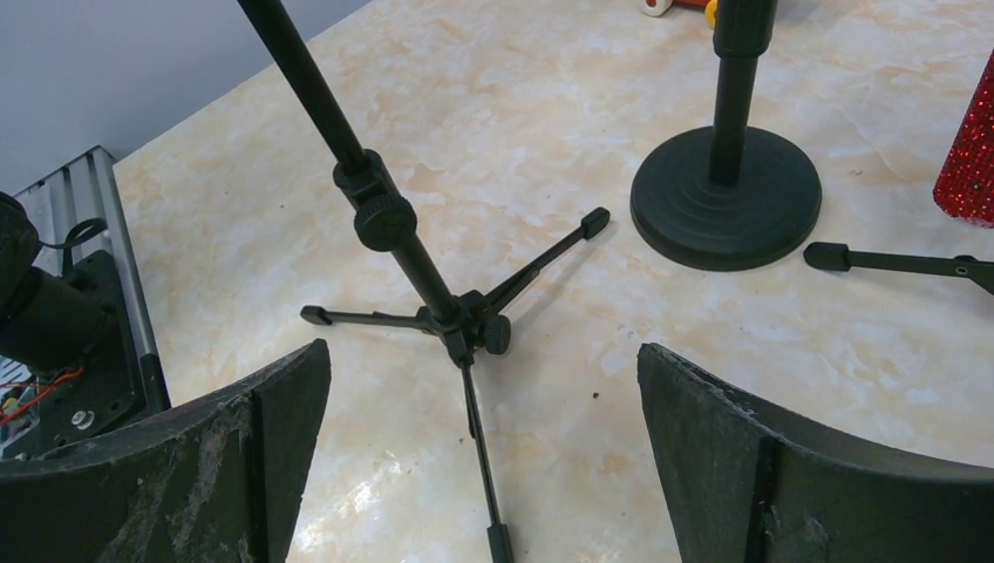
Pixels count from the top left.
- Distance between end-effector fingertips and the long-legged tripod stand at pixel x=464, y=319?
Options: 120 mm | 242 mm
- 120 mm
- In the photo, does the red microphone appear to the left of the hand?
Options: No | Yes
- No
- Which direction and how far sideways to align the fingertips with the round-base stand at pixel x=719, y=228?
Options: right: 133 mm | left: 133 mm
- right: 133 mm
